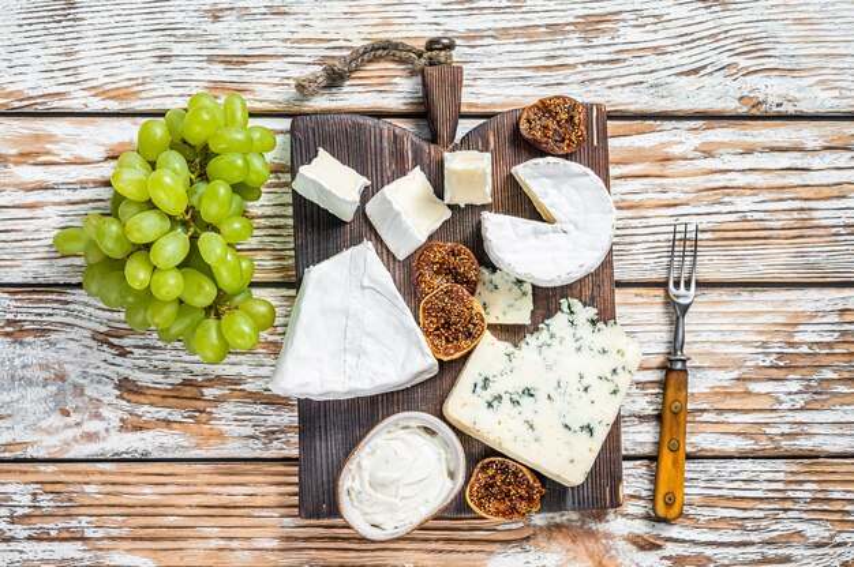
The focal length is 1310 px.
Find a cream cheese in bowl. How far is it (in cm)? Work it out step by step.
Location: (400, 476)
Edges: (351, 525), (449, 428)
Apparent span = √((449 − 351)² + (525 − 428)²) = 138 px
Physical span ≈ 8.1 cm
Distance = focal length × physical span ÷ apparent span = 1310 × 8.1 ÷ 138 = 76.9 cm
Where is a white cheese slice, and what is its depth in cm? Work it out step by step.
Location: (547, 391)
Edges: (468, 434), (639, 345)
Apparent span = √((639 − 468)² + (434 − 345)²) = 193 px
Physical span ≈ 11.6 cm
Distance = focal length × physical span ÷ apparent span = 1310 × 11.6 ÷ 193 = 78.7 cm
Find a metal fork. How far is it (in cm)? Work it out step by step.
Location: (677, 382)
Edges: (666, 518), (685, 224)
Apparent span = √((685 − 666)² + (518 − 224)²) = 295 px
Physical span ≈ 18.6 cm
Distance = focal length × physical span ÷ apparent span = 1310 × 18.6 ÷ 295 = 82.6 cm
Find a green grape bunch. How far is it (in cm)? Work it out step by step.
Location: (182, 229)
Edges: (168, 341), (201, 93)
Apparent span = √((201 − 168)² + (341 − 93)²) = 250 px
Physical span ≈ 14.4 cm
Distance = focal length × physical span ÷ apparent span = 1310 × 14.4 ÷ 250 = 75.5 cm
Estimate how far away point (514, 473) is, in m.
0.787
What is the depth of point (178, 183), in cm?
73.1
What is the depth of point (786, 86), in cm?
84.9
